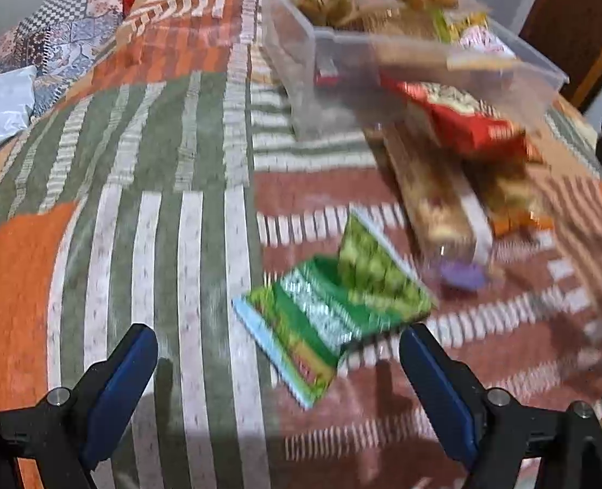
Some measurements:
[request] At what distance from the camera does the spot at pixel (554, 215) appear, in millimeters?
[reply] Somewhere near 196 millimeters.
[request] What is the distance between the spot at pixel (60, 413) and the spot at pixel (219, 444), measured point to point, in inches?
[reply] Close to 3.1 inches.
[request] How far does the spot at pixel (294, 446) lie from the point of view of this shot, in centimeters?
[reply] About 12.2 centimeters.
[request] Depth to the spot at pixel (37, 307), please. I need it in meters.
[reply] Around 0.127 meters.
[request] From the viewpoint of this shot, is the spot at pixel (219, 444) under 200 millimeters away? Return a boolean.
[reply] True
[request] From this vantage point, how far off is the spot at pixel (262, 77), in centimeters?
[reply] Its depth is about 25.6 centimeters.
